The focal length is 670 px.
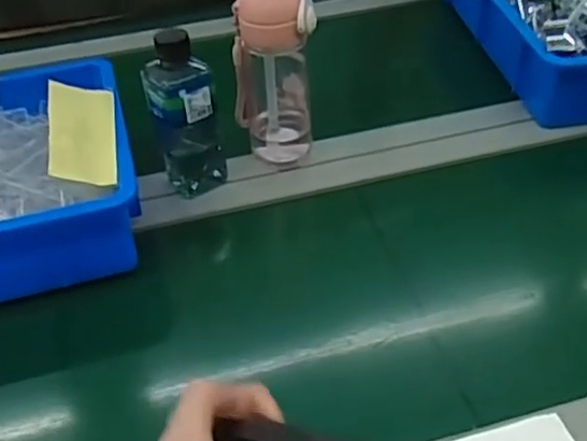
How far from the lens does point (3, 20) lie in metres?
1.025

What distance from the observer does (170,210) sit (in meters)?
0.695

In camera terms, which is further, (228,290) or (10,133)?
(228,290)

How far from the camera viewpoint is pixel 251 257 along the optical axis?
829mm

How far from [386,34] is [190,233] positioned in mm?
494

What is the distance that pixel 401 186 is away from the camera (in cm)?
85.9

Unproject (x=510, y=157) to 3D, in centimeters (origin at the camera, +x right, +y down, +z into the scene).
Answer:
(27.1, -7.9, 83.8)

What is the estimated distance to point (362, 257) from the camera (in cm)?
88.9

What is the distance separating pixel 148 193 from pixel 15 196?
5.32 inches

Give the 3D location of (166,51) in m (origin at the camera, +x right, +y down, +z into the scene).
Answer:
(-0.121, -0.161, 0.638)

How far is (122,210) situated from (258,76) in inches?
8.74

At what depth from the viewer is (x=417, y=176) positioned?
853 millimetres

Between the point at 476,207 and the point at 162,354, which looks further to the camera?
the point at 476,207

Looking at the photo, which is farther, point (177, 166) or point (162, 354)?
point (162, 354)

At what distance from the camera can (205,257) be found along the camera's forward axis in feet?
2.609

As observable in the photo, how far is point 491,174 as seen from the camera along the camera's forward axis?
85.7 centimetres

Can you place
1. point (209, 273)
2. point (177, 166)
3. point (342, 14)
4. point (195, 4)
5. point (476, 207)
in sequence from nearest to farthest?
1. point (177, 166)
2. point (209, 273)
3. point (476, 207)
4. point (342, 14)
5. point (195, 4)

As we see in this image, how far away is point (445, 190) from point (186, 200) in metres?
0.348

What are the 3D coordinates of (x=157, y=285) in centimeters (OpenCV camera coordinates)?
(-15.4, 7.4, 76.1)

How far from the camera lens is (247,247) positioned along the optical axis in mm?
825

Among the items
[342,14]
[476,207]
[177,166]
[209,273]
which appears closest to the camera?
[177,166]

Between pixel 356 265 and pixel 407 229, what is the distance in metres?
0.083

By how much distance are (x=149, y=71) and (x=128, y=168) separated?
0.388 ft
